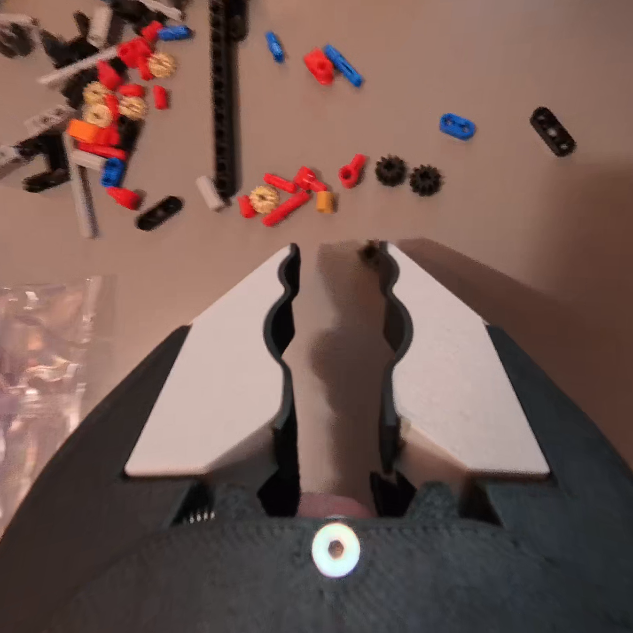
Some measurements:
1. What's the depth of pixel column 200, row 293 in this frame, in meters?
0.178 meters.
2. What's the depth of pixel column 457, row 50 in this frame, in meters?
0.161 meters.
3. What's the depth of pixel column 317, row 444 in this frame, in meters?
0.166 meters.
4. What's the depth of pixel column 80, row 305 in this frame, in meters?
0.185 meters.
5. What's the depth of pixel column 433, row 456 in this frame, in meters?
0.066 meters.
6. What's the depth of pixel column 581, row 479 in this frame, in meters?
0.061 meters.
